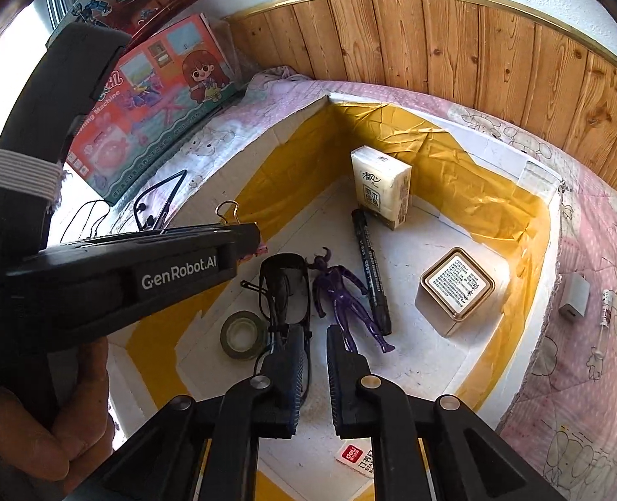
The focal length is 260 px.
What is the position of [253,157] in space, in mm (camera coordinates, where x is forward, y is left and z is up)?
(207, 46, 79)

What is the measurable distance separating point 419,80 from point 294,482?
1.968 ft

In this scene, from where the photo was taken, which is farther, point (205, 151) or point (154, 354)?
point (205, 151)

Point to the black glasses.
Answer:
(284, 283)

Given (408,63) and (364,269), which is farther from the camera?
(408,63)

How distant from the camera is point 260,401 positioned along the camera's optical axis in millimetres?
68

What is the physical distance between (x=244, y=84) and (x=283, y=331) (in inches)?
26.44

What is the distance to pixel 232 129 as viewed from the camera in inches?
18.68

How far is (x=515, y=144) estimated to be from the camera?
282mm

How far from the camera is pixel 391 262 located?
0.792ft

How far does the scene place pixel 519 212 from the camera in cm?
15.8

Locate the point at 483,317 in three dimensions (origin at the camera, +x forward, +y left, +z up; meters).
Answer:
(0.187, -0.157, -0.058)

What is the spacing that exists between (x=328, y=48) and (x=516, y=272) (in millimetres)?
532

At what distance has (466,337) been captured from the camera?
0.604ft

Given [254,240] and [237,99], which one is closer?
[254,240]

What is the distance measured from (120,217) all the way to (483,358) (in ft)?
2.03

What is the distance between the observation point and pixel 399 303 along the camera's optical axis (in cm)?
21.9

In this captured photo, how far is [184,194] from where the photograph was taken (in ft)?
1.31
